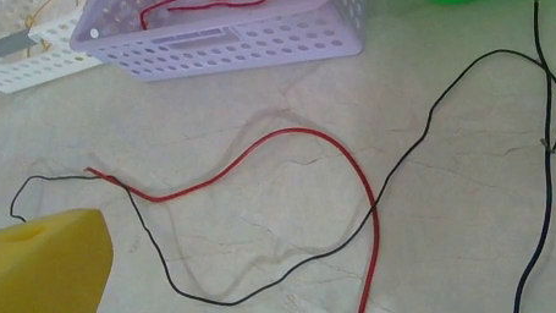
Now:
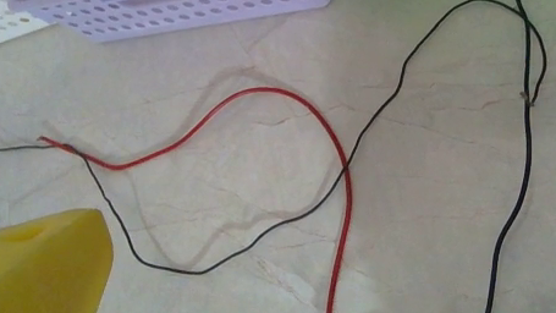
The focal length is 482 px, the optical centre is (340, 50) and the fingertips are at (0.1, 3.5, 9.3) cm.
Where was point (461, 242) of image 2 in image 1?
[483, 283]
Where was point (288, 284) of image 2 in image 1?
out of view
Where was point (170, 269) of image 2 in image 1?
[203, 299]
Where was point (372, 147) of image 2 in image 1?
[399, 188]
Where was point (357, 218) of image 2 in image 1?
[384, 256]
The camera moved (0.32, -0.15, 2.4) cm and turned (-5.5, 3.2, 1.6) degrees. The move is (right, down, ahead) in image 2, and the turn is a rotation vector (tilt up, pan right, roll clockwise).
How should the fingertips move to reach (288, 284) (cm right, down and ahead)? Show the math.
Match in image 1: out of view, so can't triangulate
Estimated depth ≈ 28.0 cm
Right of the camera = (x − centre x) × depth ÷ focal length = (288 − 340) × 28.0 ÷ 482 = -3.0 cm
Down from the camera = (y − centre y) × depth ÷ focal length = (284 − 50) × 28.0 ÷ 482 = 13.6 cm
Offset = (right, down, depth) − fingertips = (-3.0, 13.6, 28.0) − (0.1, 3.5, 9.3) = (-3.1, 10.1, 18.7) cm
If I closed now, would that point be between the fingertips? no
